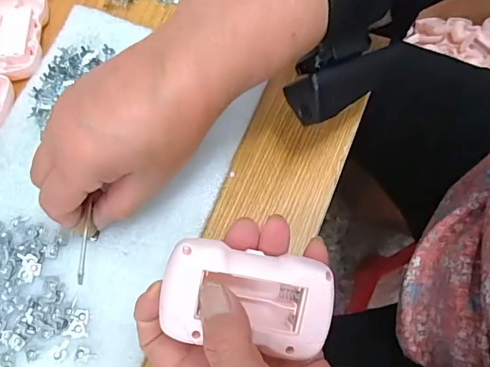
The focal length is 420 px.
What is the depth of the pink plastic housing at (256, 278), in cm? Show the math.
Endpoints: (160, 285), (332, 314)
Real span ≈ 9.0 cm
Span in the image = √((332 − 160)² + (314 − 285)²) = 174 px
Distance = focal length × real span / span in the image = 420 × 9.0 / 174 = 21.7 cm
